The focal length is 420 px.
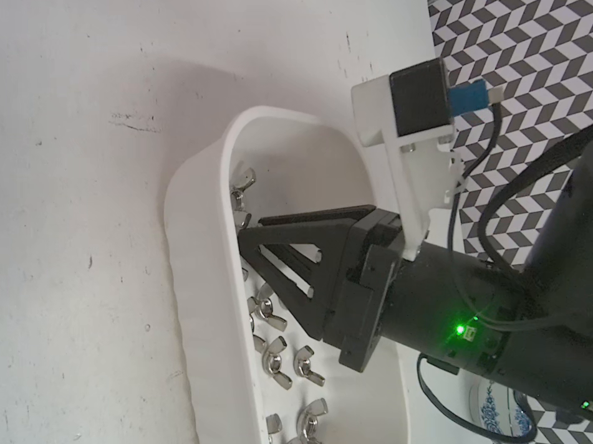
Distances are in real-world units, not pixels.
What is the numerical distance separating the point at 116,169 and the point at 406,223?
157mm

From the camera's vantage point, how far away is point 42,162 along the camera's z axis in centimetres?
17.9

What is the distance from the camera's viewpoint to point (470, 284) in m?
0.230

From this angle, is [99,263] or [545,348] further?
[545,348]

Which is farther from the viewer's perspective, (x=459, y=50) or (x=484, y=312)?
(x=459, y=50)

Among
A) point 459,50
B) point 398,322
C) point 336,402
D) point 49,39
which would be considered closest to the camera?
point 49,39

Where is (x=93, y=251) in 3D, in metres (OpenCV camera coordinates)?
(-0.102, 0.014, 0.195)

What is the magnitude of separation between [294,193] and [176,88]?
0.405 feet

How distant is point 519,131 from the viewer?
71.0 centimetres

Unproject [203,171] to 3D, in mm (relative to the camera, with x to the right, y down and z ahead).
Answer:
(-47, -23, 204)

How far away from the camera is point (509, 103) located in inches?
28.11

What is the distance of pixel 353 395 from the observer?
13.11 inches

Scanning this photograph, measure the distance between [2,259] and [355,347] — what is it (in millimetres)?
176

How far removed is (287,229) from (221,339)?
0.084 metres

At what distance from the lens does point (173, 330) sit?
0.753 feet

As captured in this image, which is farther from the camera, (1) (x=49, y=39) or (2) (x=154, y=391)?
(2) (x=154, y=391)

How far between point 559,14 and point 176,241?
0.683 metres

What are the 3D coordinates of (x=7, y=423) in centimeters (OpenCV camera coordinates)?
(-12.1, 8.0, 15.4)

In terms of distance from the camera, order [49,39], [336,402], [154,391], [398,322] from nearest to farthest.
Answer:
[49,39] → [154,391] → [398,322] → [336,402]

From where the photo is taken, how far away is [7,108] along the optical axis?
16.9 cm

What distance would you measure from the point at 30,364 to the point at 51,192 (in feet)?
0.245

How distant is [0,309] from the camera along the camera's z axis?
0.156m

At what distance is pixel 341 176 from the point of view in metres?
0.323
